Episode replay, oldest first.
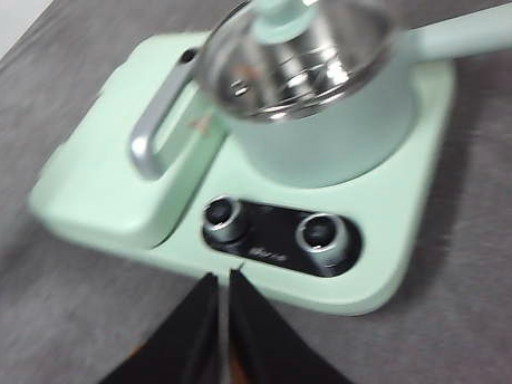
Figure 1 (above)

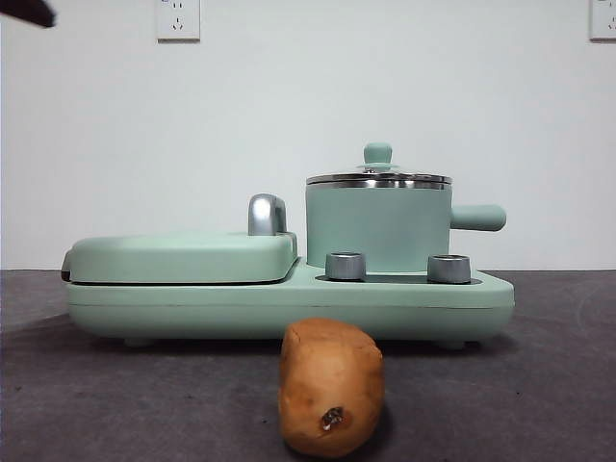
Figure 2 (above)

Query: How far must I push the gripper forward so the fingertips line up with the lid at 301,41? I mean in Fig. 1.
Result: around 0.292m
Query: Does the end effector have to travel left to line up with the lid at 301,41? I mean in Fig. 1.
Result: no
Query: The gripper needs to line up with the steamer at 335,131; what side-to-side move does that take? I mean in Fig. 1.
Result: right by 0.079m
